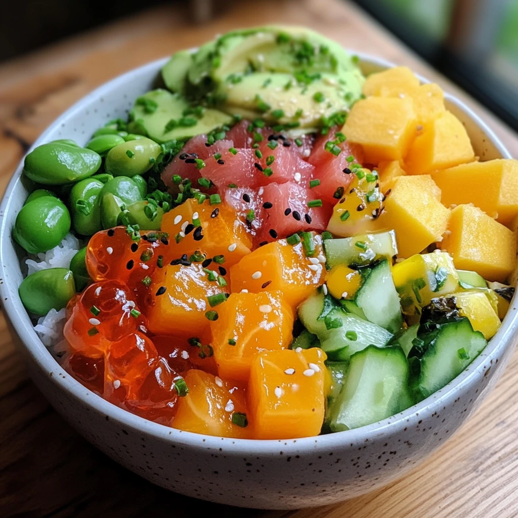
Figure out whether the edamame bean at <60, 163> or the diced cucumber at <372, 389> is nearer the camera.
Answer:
The diced cucumber.
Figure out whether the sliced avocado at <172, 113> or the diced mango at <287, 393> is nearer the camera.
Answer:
The diced mango.
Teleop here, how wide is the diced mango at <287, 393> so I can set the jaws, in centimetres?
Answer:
2 cm.
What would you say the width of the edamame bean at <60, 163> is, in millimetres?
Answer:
12 mm.
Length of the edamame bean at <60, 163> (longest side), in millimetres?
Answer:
23 mm.
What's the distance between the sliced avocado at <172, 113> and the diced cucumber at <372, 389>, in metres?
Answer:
0.13 m.
